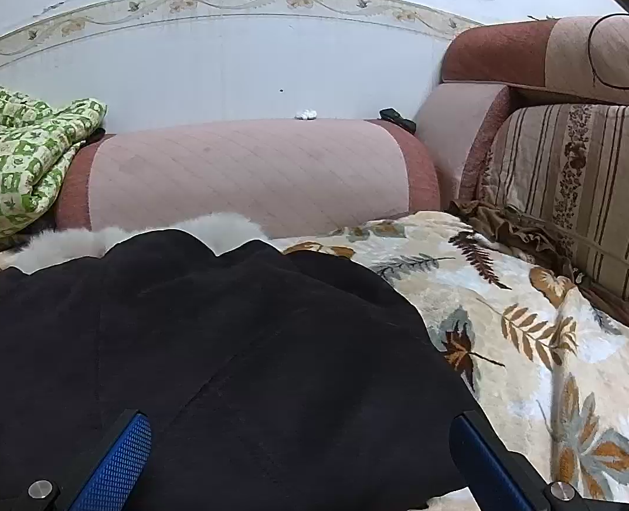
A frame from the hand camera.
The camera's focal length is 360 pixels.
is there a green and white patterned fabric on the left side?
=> Yes, at the left edge.
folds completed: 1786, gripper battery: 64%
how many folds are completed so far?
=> 1786 folds
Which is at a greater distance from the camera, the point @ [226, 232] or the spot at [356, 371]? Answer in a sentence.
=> That's the point @ [226, 232].
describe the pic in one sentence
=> A dark piece of fabric lies between two gripper fingers on a sofa covered with a leaf-print blanket, with pink and reddish-brown cushions and a pale wall behind.
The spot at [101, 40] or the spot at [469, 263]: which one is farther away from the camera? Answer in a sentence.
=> The spot at [101, 40] is more distant.
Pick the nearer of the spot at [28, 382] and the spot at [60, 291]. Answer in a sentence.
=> The spot at [28, 382] is nearer.
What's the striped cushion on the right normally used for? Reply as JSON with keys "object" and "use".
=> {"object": "striped cushion", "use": "leaning on or resting against while sitting"}
